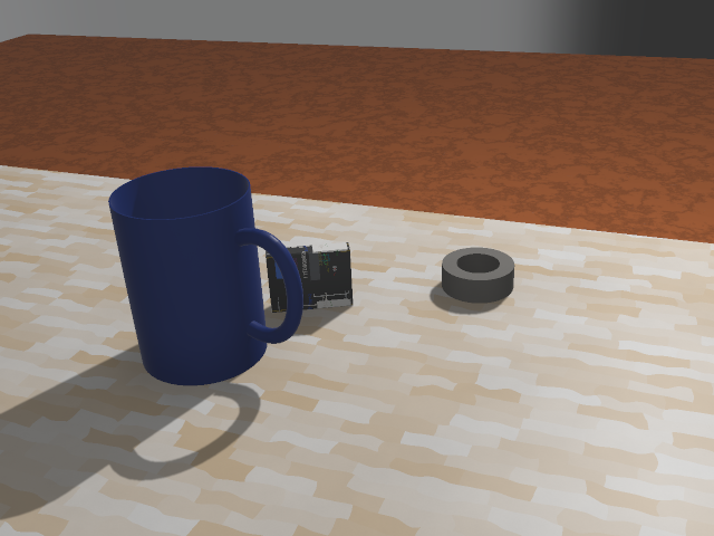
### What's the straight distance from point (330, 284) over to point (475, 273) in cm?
12 centimetres.

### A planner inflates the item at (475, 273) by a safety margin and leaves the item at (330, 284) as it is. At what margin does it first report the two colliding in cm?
7 centimetres.

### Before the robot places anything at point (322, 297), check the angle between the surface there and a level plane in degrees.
90°.

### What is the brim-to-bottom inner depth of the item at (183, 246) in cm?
11 centimetres.

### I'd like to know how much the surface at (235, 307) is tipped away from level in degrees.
90°.

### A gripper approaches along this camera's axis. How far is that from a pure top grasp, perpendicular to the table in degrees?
62°.

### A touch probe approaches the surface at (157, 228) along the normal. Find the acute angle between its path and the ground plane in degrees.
0°.

